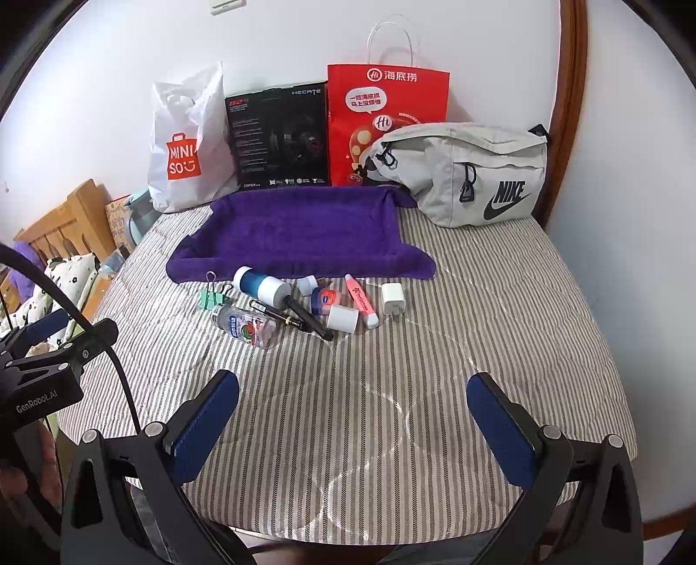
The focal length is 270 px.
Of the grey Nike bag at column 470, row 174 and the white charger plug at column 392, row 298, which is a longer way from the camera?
grey Nike bag
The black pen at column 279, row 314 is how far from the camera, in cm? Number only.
30.6
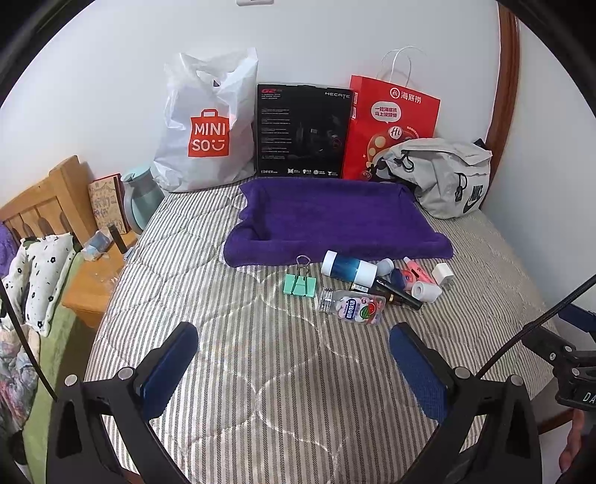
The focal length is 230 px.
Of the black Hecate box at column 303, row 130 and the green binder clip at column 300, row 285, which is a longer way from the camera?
black Hecate box
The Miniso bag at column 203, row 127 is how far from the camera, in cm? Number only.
37.5
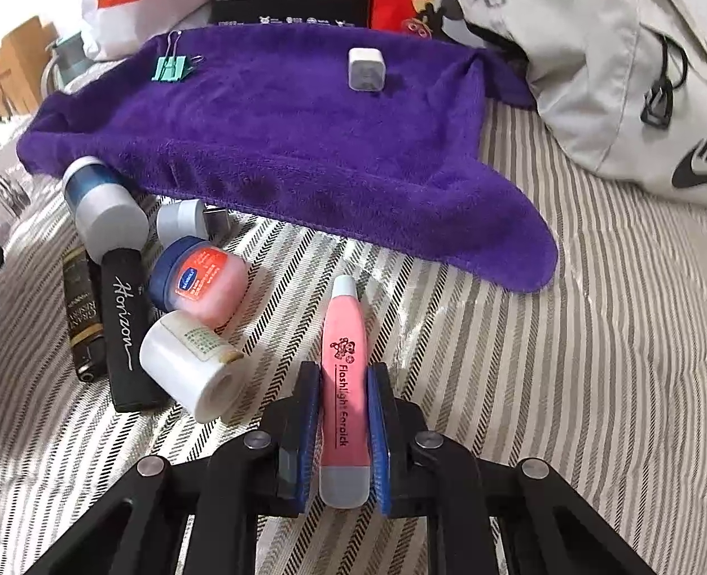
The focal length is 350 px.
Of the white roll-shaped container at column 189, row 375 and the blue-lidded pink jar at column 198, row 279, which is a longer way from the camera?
blue-lidded pink jar
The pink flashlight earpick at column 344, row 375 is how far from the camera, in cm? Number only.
11.4
